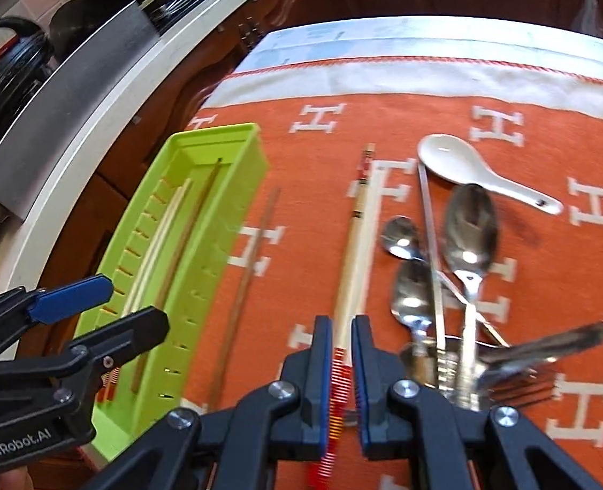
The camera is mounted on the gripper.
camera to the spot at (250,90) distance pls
39.4 cm
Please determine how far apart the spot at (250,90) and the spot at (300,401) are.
40.3 cm
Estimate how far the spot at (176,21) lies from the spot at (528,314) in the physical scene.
64.8 cm
